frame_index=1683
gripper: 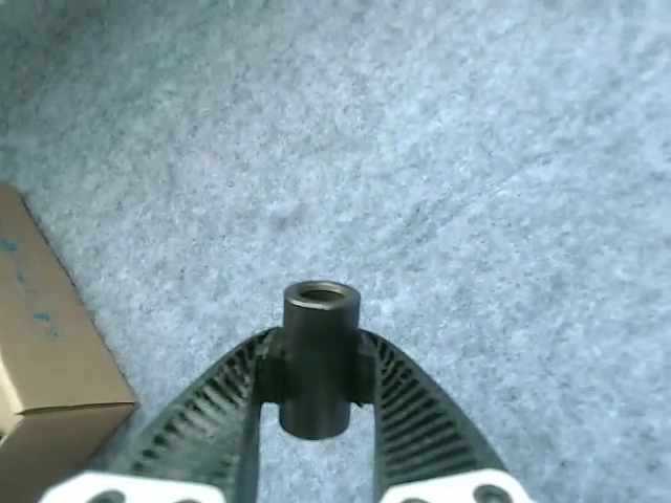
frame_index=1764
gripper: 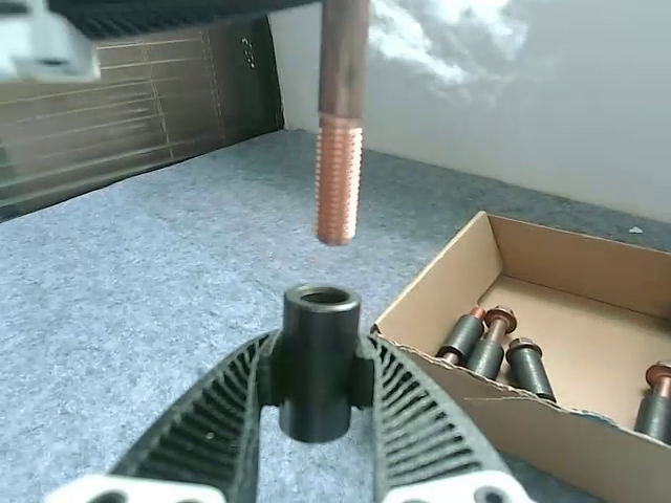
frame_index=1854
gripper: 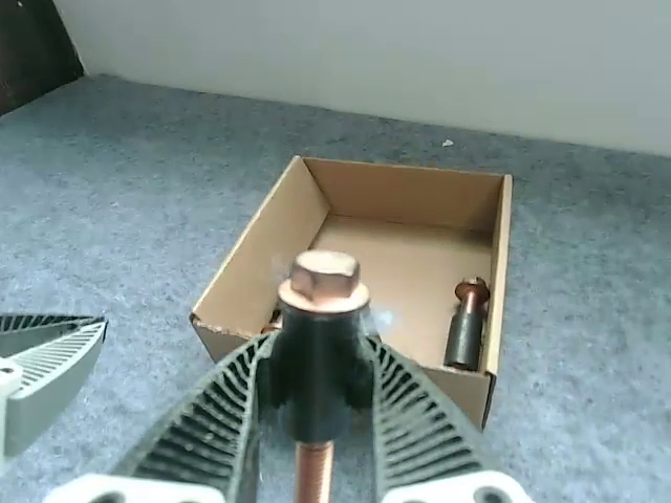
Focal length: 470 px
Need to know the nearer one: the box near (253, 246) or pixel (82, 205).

The box near (253, 246).

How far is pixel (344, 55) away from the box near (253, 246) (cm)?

About 26.4 centimeters.

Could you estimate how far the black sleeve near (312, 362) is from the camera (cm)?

About 10.6 centimeters.

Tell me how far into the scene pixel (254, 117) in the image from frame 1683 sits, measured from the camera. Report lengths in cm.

About 21.0 centimeters.

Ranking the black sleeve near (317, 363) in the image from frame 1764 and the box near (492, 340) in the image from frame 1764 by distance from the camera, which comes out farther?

The box.

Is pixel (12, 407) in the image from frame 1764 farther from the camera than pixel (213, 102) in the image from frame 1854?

No.

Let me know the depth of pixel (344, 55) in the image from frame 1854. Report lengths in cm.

About 46.3 centimeters.

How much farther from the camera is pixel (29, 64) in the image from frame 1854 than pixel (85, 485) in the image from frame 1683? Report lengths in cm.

53.5 centimeters.

